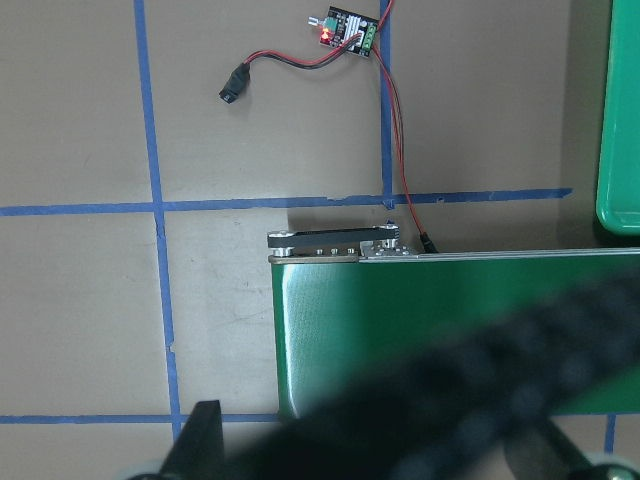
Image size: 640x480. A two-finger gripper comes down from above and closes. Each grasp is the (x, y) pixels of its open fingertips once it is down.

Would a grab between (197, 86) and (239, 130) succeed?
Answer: No

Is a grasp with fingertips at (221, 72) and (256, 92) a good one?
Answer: Yes

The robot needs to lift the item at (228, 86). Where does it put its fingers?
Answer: [[223, 73], [253, 95]]

